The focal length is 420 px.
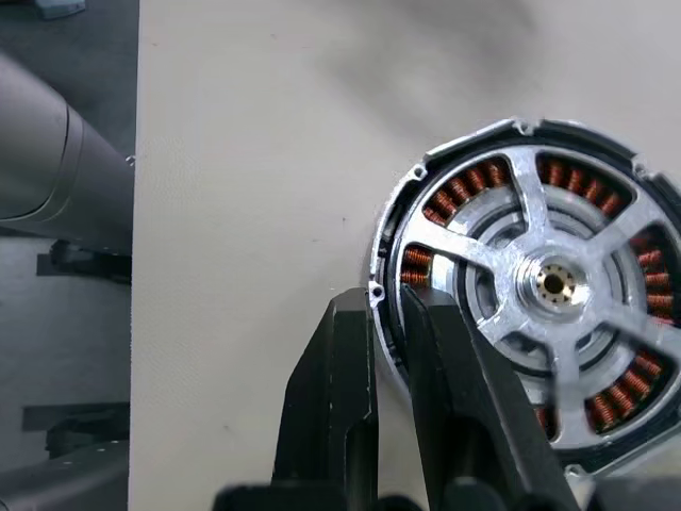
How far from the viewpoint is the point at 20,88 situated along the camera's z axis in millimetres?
232

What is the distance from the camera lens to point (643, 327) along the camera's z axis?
0.101m

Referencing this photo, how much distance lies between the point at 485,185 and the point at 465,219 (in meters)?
0.012

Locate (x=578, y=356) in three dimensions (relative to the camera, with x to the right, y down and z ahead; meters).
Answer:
(0.061, 0.026, 0.104)

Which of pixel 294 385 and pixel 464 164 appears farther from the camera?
pixel 464 164

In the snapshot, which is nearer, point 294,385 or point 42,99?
point 294,385

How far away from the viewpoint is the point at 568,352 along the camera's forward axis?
102 mm

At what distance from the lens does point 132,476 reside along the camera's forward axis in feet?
0.295

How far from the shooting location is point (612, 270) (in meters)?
0.108

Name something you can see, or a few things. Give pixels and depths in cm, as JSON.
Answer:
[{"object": "spoked rotor", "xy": [553, 282], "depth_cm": 10.4}, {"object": "copper-wound housing", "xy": [452, 191], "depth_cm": 11.2}, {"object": "motor housing", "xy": [427, 208], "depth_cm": 11.1}]

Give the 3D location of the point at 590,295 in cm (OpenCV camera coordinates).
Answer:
(6.3, 1.0, 10.2)

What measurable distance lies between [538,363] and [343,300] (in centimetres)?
5.3

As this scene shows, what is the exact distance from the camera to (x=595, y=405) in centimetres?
10.2

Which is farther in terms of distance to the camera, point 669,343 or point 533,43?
point 533,43

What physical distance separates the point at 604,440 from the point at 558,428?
11 mm

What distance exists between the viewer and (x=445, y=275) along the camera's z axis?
0.106 m

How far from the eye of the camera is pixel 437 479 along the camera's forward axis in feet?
0.208

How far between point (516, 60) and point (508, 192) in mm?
63
